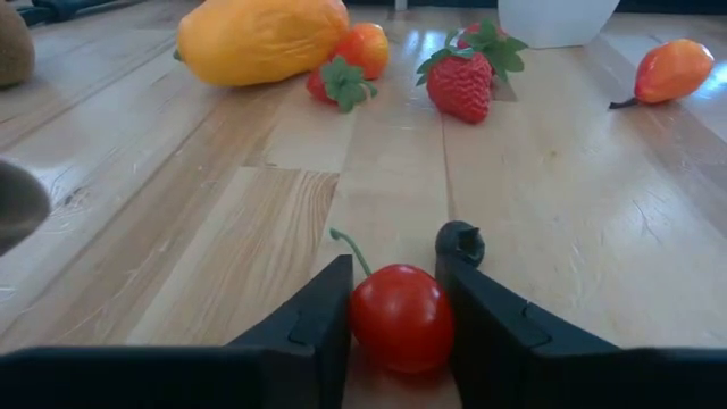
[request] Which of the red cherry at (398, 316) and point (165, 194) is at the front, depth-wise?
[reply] The red cherry at (398, 316), by the look of it.
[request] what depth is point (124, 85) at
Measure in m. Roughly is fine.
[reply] Close to 0.22 metres.
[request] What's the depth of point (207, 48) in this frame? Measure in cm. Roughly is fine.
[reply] About 19 centimetres.
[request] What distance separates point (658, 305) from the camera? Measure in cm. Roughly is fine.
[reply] Around 11 centimetres.
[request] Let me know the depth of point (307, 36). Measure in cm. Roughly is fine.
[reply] I'd say 21 centimetres.
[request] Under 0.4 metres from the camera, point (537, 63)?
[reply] yes
